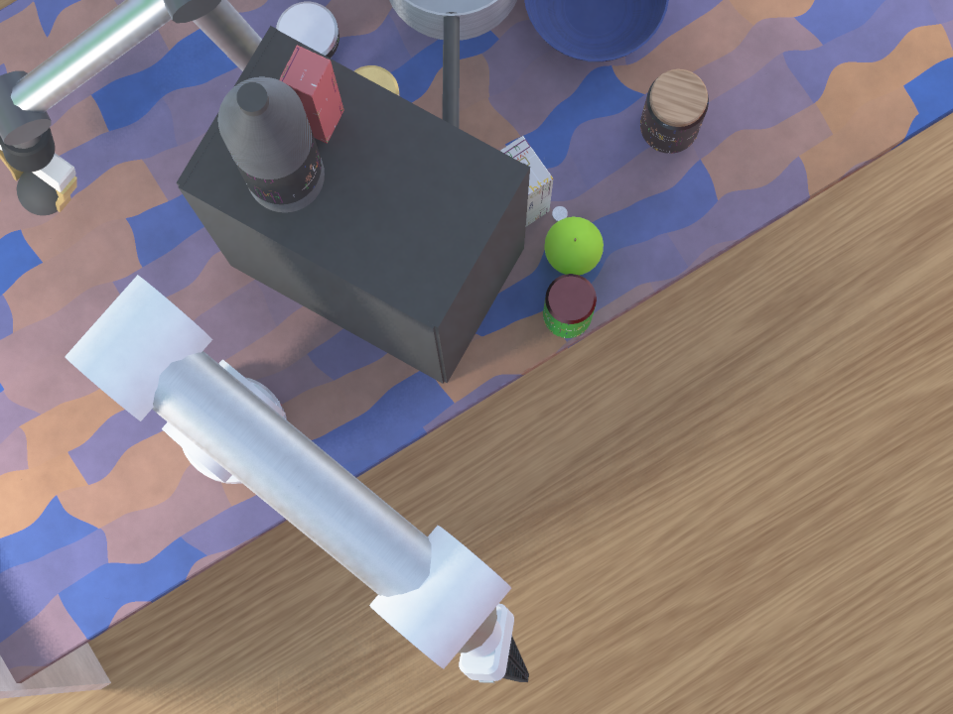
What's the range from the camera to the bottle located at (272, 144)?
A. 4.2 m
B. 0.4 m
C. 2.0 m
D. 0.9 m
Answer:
C
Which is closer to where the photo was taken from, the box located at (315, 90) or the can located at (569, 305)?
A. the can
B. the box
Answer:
B
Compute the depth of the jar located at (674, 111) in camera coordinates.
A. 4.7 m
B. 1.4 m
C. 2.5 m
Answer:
C
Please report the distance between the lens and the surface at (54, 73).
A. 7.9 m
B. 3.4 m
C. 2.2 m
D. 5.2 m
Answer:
C
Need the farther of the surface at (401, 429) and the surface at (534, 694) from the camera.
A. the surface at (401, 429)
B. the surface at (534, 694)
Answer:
B
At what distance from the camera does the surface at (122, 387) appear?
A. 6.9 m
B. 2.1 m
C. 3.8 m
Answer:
B
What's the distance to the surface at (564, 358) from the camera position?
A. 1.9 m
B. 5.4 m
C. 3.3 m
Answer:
C
